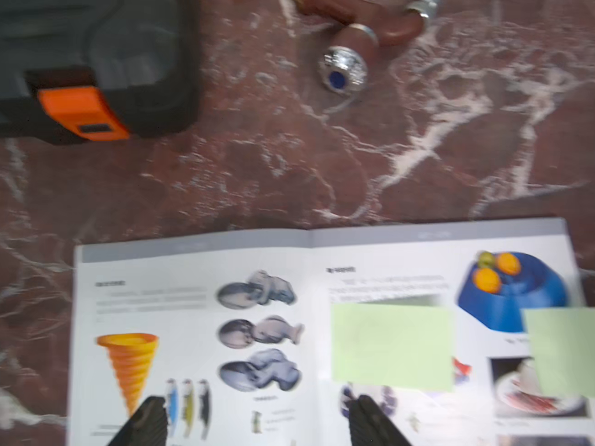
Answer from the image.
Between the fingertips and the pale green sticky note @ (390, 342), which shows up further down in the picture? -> The fingertips.
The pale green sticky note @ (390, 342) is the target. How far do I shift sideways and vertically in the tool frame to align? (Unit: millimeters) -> Right: 95 millimeters, down: 75 millimeters.
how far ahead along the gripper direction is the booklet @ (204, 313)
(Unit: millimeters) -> About 113 millimeters.
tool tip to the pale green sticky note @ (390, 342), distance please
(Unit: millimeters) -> About 157 millimeters.
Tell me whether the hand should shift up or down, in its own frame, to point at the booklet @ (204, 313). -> Down.
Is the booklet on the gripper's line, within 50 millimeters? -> No.
